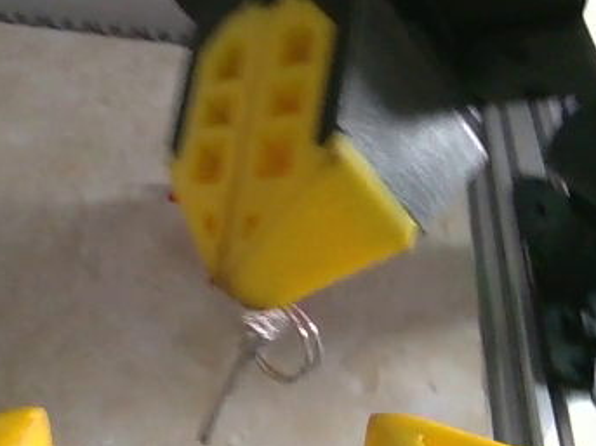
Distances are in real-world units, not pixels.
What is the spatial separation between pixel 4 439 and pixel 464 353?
0.41 meters

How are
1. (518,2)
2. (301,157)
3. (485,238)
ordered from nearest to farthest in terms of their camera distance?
(301,157)
(518,2)
(485,238)

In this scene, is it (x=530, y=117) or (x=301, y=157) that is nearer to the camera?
(x=301, y=157)

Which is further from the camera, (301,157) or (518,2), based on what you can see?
(518,2)

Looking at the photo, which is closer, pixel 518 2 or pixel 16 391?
pixel 518 2

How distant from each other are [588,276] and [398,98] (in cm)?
38.0

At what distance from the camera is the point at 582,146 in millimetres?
431

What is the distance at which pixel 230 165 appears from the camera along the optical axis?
0.465ft

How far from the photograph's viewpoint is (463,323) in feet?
1.56

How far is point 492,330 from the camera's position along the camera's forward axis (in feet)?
1.56

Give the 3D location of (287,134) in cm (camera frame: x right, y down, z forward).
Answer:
(-0.2, -1.7, 13.3)

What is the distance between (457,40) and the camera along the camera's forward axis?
164 mm

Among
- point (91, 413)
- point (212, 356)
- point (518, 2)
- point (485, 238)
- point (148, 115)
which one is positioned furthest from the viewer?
point (148, 115)

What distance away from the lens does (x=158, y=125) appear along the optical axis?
59.8 centimetres

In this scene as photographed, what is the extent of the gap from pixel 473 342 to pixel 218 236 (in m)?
0.36

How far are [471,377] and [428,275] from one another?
0.277 feet

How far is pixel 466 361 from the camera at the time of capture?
0.45m

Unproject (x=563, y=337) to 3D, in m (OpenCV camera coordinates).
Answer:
(0.170, 0.073, 0.469)

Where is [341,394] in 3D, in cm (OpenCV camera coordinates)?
(2.5, 10.4, 42.4)

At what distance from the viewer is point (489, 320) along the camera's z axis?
483 mm

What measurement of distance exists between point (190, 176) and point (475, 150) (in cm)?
6.7

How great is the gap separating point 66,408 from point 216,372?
92 millimetres

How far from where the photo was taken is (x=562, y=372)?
1.474ft
